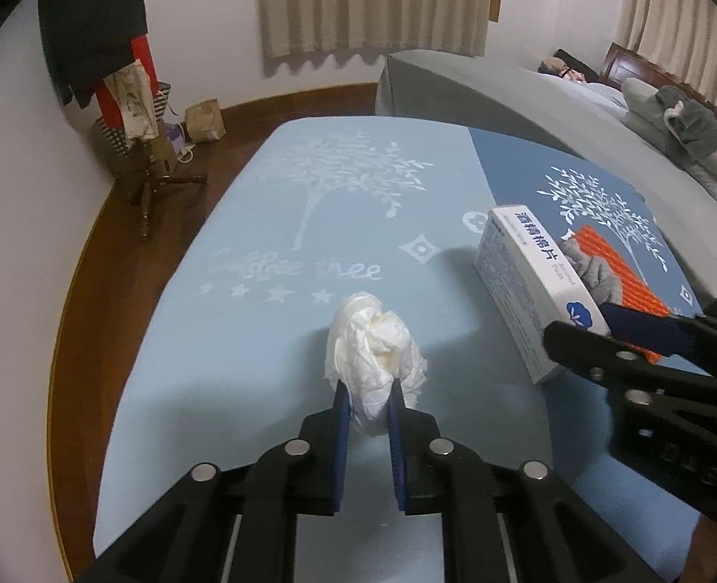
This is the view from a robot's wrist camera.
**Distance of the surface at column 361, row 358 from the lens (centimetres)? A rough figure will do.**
11

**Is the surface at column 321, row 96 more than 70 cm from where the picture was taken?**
yes

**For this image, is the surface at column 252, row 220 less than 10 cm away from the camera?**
no

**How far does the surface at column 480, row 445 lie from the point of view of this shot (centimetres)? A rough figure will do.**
14

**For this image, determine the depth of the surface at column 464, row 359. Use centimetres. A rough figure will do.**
18

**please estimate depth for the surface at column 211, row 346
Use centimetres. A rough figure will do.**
18

